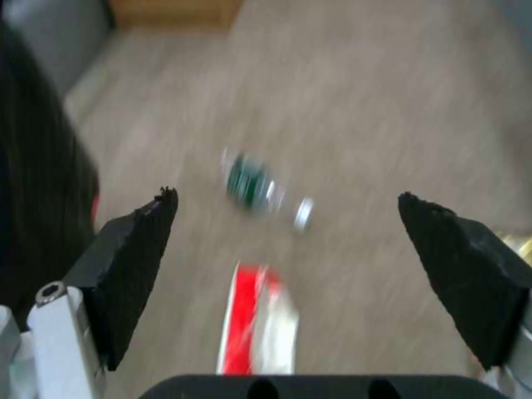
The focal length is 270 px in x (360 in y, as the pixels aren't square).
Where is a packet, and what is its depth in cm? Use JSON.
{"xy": [255, 322], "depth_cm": 35.6}
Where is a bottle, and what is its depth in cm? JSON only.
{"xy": [250, 183], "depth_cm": 44.9}
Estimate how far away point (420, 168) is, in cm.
48.7
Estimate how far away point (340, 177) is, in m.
0.495
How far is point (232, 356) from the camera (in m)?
0.342
